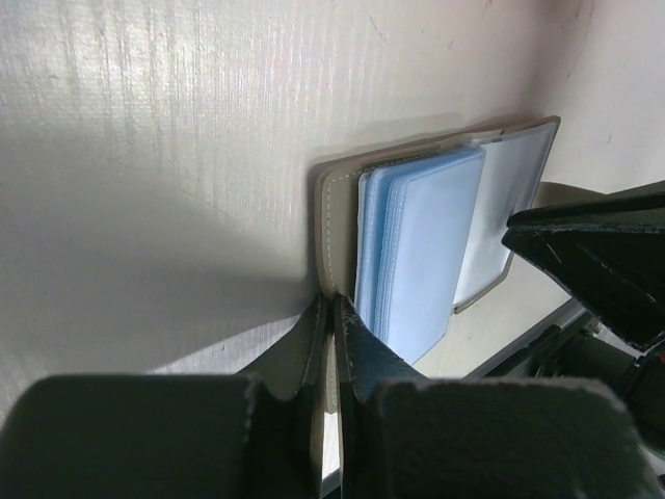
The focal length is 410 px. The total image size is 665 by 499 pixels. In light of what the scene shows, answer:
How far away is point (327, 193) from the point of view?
0.125 meters

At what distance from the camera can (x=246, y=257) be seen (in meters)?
0.119

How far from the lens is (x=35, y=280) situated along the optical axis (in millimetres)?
85

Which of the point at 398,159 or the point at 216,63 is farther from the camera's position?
the point at 398,159

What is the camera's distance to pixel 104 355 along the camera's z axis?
10.3 centimetres

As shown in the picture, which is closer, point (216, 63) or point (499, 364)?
point (216, 63)

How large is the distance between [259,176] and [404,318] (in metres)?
0.086

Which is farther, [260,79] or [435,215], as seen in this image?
[435,215]

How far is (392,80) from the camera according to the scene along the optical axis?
127 mm

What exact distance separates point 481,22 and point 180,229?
0.421 ft

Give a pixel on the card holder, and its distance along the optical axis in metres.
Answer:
(416, 250), 0.147 metres

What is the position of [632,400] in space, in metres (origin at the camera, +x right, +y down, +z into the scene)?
(0.305, 0.143, 0.398)

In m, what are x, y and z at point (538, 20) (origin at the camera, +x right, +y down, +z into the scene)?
(0.089, -0.100, 0.168)

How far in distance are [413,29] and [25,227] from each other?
11.6 cm

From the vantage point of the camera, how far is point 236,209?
0.110 m

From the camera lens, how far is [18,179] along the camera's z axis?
0.076 m

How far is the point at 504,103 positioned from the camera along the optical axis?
6.98 inches
